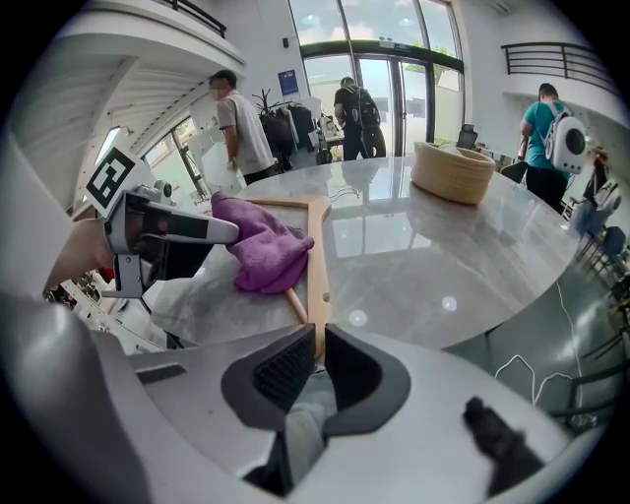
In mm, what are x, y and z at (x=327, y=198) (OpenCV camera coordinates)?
(18, -108, 285)

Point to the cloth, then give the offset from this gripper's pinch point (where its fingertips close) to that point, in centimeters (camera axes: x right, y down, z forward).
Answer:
(258, 252), offset (-5.8, -5.3, 4.9)

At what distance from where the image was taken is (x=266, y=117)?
5.432 feet

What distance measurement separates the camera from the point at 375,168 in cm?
44.4

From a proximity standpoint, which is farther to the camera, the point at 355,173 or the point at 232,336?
the point at 355,173

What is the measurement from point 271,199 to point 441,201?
378 mm

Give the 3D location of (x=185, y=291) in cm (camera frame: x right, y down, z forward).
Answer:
(-20.6, 6.1, 18.2)

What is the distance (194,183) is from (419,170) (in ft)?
15.941

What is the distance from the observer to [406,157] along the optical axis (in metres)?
0.518

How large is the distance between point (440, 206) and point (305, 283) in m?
0.283

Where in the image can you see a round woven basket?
[450, 170]

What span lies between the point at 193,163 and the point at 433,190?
186.40 inches

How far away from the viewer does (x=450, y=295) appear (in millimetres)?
116

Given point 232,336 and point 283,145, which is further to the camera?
point 283,145

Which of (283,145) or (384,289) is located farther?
(283,145)

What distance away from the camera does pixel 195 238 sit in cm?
12.0

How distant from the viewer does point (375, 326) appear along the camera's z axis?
0.115 meters

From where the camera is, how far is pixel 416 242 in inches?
6.92

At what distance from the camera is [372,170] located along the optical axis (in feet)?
1.420
